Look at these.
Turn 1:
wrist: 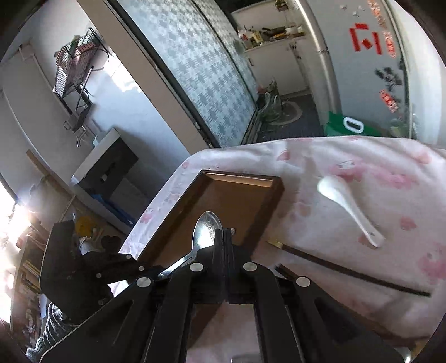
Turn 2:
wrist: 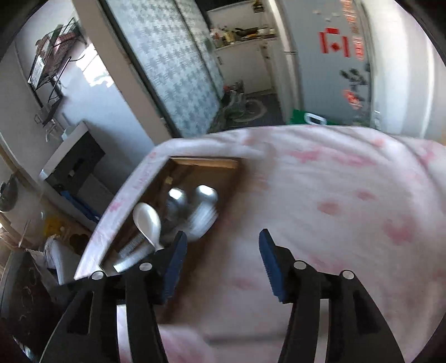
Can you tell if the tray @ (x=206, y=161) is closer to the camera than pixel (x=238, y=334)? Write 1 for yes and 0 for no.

0

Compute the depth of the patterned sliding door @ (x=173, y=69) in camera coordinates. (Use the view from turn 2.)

About 904 millimeters.

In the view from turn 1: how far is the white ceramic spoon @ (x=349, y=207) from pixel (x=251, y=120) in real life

About 1452 millimeters.

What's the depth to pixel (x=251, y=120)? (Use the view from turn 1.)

About 1469 millimeters.

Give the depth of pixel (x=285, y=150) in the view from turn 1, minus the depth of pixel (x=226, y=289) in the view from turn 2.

125 millimeters.

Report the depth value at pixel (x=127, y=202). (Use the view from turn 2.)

About 365 millimeters.

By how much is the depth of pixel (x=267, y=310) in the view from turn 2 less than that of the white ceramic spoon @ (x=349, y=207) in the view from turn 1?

25 millimeters.

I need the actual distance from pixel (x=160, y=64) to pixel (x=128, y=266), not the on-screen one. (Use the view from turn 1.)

About 867 millimeters.

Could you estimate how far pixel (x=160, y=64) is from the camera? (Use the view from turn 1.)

About 641 millimeters.

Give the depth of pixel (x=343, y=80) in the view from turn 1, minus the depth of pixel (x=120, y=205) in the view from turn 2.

78 millimeters.

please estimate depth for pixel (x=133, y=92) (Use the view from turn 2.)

About 583 millimeters.

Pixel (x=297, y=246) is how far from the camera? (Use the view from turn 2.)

About 184 millimeters.

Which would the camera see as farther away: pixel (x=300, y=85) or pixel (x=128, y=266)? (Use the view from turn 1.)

Pixel (x=300, y=85).

